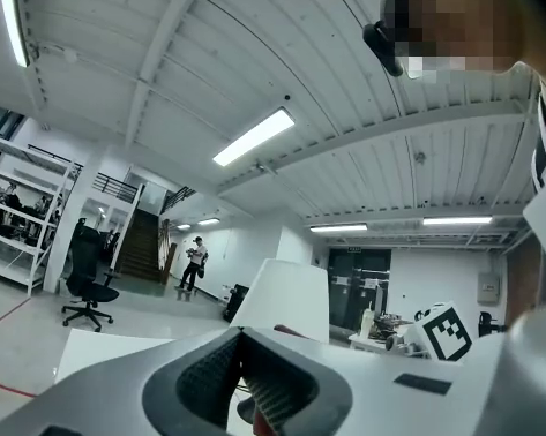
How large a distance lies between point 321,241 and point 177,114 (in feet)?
14.513

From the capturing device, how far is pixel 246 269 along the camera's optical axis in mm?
3864

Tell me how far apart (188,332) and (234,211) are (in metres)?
3.099

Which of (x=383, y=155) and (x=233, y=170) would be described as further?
(x=233, y=170)

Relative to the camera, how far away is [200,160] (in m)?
2.951

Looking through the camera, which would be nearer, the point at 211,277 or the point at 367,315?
the point at 367,315

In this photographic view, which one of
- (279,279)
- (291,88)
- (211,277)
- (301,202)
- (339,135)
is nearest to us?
(279,279)

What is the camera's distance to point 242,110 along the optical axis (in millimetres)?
1937

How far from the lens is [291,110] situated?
6.108 ft

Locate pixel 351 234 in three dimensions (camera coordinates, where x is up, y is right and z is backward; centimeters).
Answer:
(-37.6, 194.7, -426.6)

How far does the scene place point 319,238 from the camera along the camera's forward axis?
484.6cm

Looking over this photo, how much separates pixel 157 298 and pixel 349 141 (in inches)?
150.57

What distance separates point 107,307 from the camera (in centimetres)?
169.6

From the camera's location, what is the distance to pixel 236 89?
66.30 inches

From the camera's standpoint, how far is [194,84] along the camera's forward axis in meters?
1.620

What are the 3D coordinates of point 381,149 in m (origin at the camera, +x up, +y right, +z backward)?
(0.874, 1.372, -2.069)

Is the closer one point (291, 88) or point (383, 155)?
point (291, 88)

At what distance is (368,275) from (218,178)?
431.7 cm

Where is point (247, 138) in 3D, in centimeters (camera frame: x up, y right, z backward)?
(85.7, -24.8, -181.8)

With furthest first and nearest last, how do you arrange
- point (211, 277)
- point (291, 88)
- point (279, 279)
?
point (211, 277) → point (291, 88) → point (279, 279)

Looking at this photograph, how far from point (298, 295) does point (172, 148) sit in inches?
128.57

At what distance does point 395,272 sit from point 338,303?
165.6 cm

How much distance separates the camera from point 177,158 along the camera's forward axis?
293.5cm
